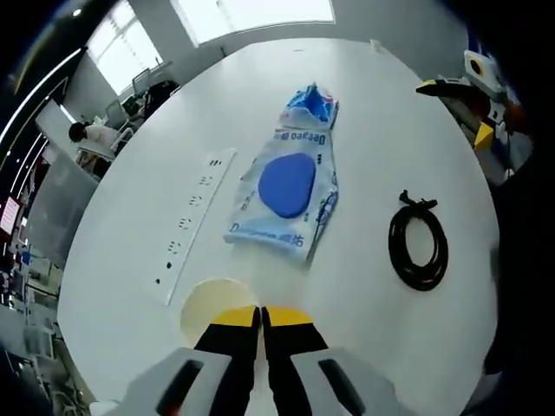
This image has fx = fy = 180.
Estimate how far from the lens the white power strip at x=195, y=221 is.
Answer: about 29.4 centimeters
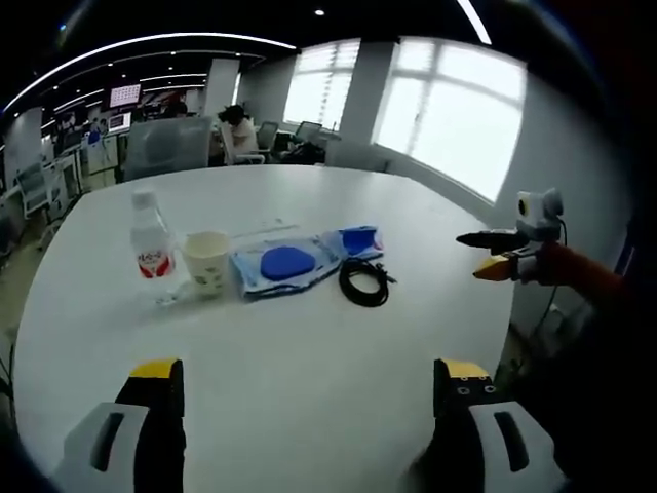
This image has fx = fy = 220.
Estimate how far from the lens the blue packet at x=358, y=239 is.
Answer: about 51.5 centimeters
